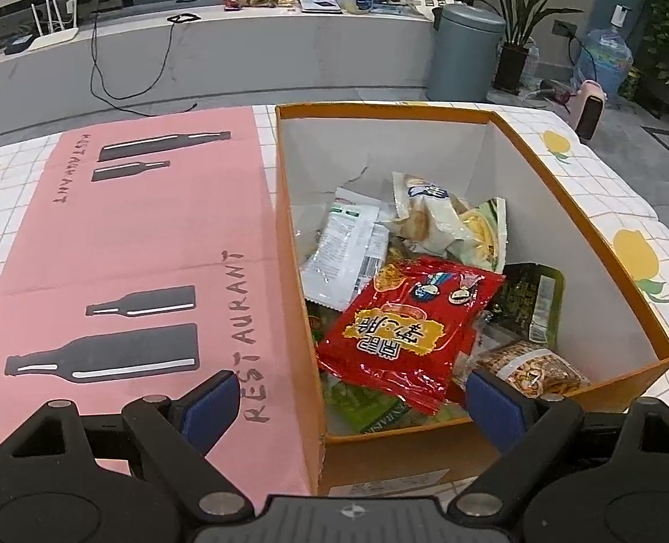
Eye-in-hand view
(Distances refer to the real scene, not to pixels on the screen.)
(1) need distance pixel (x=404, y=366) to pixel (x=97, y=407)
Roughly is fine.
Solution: 219 mm
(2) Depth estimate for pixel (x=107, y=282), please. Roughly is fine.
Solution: 355 mm
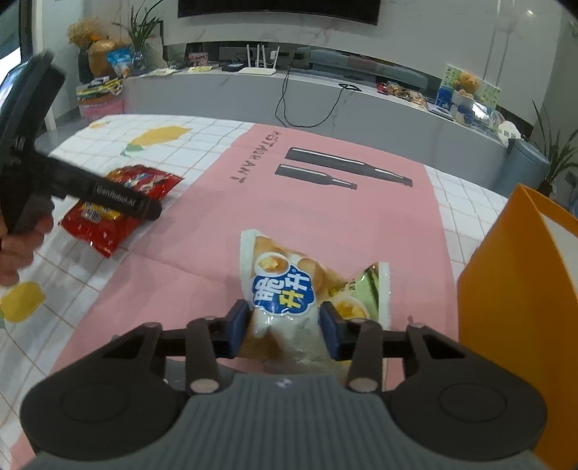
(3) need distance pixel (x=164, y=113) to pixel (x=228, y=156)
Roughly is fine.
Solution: 1538 mm
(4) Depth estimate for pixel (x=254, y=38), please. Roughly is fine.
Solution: 1289 mm
